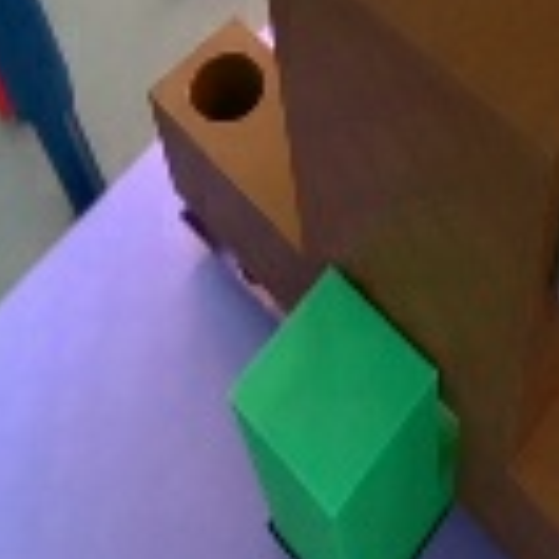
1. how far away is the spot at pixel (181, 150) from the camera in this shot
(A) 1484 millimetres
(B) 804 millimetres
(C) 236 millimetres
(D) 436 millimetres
C
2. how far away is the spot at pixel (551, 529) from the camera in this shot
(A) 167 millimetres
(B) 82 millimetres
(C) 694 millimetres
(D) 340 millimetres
A
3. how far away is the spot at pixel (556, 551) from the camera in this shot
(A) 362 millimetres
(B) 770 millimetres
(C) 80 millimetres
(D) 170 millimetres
D
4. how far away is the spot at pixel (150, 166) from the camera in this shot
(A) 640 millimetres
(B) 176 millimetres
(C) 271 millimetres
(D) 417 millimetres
C
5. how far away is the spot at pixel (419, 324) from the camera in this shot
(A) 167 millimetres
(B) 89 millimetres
A
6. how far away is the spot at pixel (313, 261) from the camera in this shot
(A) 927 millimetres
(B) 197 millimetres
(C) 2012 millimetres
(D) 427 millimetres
B
